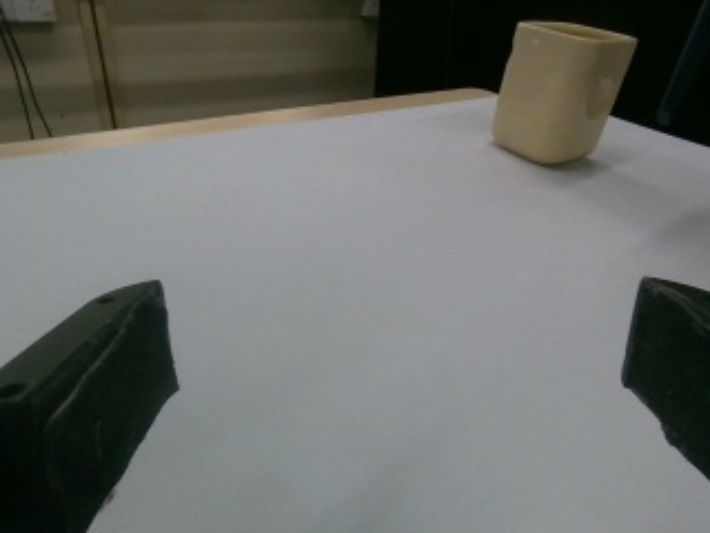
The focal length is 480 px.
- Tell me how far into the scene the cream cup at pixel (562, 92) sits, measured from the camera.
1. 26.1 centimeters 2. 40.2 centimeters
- 2.
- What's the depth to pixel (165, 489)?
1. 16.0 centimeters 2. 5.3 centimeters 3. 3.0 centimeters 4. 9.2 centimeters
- 1.
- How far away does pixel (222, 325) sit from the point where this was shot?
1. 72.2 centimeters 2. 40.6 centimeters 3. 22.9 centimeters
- 3.
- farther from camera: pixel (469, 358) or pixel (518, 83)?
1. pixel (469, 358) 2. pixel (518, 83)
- 2.
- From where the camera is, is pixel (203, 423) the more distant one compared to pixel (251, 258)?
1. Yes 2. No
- 2.
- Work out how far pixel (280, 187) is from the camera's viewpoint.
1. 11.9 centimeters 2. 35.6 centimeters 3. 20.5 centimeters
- 2.
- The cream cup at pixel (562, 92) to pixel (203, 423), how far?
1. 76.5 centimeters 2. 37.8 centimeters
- 2.
